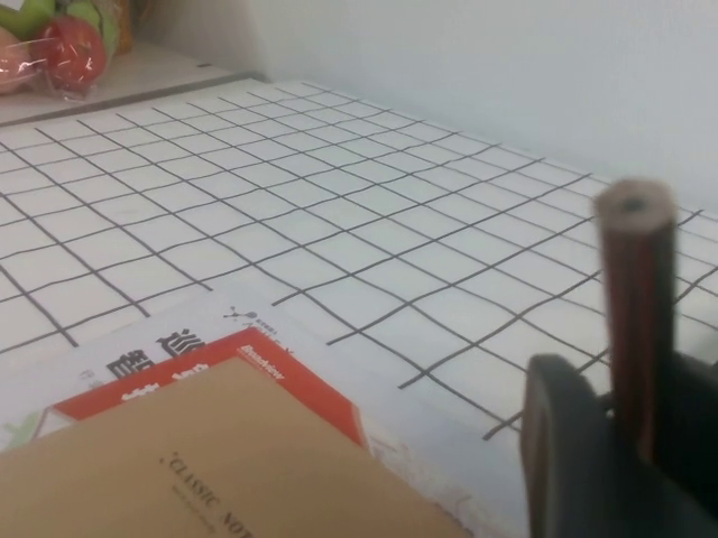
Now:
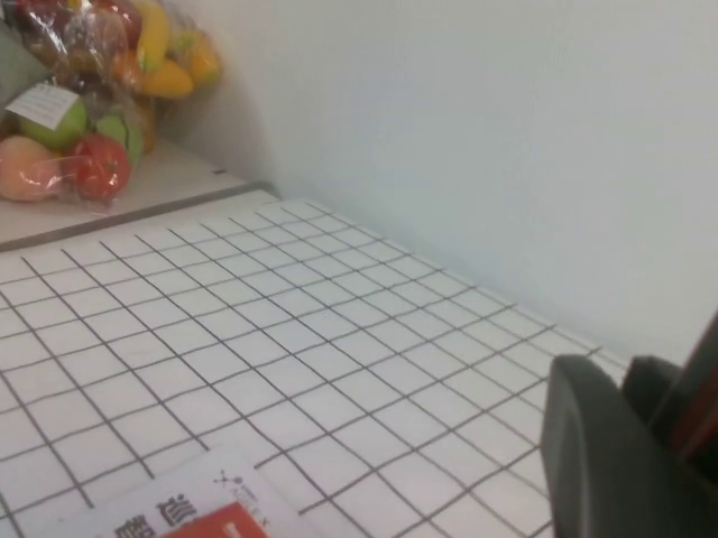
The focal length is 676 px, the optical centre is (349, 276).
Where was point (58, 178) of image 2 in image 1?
[29, 64]
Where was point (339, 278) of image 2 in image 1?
[346, 143]
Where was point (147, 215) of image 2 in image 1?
[128, 102]
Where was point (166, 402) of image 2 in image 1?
[161, 253]
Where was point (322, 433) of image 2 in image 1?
[344, 274]
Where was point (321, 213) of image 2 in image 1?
[320, 91]
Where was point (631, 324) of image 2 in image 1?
[680, 157]
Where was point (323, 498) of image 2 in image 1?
[352, 331]
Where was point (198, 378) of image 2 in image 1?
[196, 231]
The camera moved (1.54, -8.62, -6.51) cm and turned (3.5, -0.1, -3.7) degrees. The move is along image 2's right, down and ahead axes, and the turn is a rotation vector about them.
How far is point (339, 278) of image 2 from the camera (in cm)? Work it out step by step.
Match in image 1: (346, 143)
Lens distortion: small
With the camera's turn undone = (346, 143) rotated by (-3.5, 0.1, 3.7) degrees = (354, 186)
Disparity in y = 186 - 278 = -92 px
Pixels from centre = 186 - 276 = -90 px
Depth = (focal length * move down - pixels from centre * move ahead) / disparity = (676 * (-8.62) - (-90) * (-6.51)) / (-92) = (-5827.12 - 585.9) / (-92) = -6413.02 / (-92) = 69.7 cm
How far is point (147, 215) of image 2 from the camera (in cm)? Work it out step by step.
Match in image 1: (128, 102)
Lens distortion: small
With the camera's turn undone = (128, 102) rotated by (-3.5, 0.1, 3.7) degrees = (143, 132)
Disparity in y = 132 - 215 = -83 px
Pixels from centre = 132 - 276 = -144 px
Depth = (focal length * move down - pixels from centre * move ahead) / disparity = (676 * (-8.62) - (-144) * (-6.51)) / (-83) = (-5827.12 - 937.44) / (-83) = -6764.56 / (-83) = 81.5 cm
